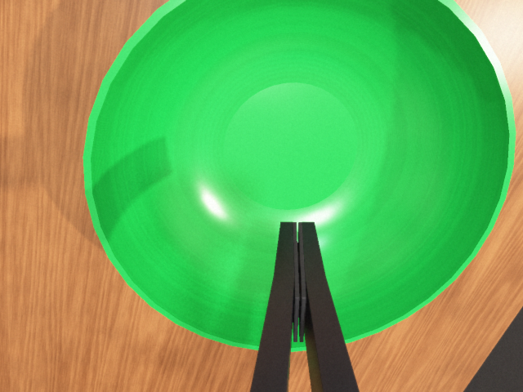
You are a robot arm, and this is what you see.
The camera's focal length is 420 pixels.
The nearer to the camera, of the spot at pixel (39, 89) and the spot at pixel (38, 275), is the spot at pixel (39, 89).
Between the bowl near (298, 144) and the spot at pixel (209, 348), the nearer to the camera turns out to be the bowl near (298, 144).
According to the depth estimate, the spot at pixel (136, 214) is 21.7 cm from the camera.
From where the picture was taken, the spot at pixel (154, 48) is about 17.7 cm away.
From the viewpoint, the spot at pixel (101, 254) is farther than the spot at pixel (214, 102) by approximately 4.5 cm.
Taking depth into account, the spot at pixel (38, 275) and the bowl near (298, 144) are 18.7 cm apart.
